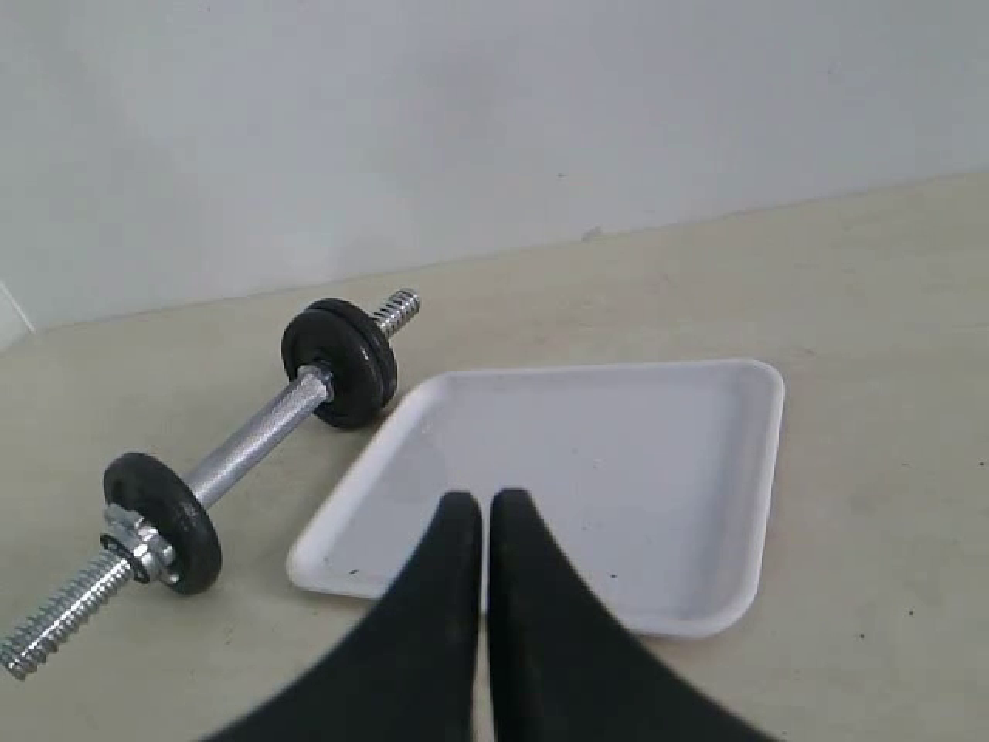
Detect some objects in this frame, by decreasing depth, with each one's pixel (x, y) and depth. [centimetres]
- black dumbbell: [340, 365]; 52.6 cm
- white plastic tray: [654, 479]; 40.6 cm

